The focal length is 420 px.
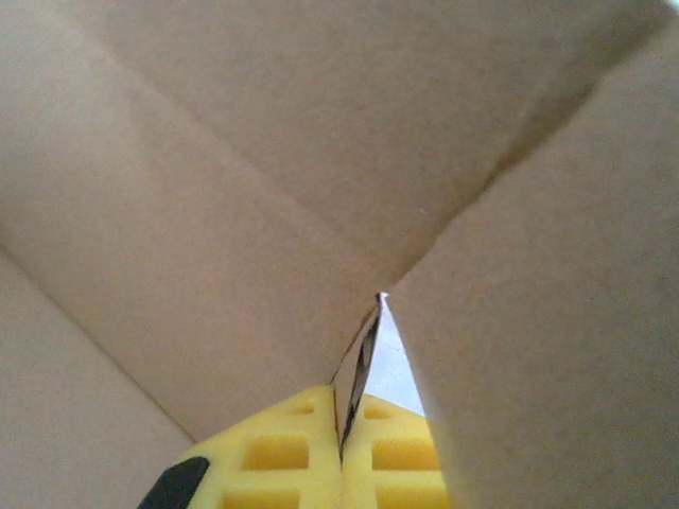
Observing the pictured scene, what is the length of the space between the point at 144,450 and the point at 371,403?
20.3cm

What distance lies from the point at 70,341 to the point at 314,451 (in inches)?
9.88

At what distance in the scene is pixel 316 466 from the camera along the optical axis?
6.2 centimetres

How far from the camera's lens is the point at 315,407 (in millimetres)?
81

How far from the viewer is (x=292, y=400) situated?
0.086m

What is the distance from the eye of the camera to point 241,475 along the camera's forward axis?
0.060 metres

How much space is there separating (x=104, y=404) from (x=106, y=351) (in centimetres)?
3.2

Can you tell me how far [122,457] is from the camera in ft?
0.750

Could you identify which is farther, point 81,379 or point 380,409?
point 81,379

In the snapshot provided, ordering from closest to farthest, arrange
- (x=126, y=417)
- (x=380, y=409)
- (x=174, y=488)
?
(x=174, y=488) < (x=380, y=409) < (x=126, y=417)

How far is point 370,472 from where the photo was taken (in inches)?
2.37

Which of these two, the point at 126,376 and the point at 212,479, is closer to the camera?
the point at 212,479

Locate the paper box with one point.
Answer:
(266, 159)

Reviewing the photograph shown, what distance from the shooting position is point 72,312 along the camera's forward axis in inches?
10.15

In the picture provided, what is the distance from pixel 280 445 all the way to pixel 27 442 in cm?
23.4

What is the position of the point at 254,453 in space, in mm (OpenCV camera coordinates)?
(-13, 33, 70)

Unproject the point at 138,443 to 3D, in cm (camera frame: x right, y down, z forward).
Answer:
(-11.1, 10.6, 23.3)

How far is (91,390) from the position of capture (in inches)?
9.62
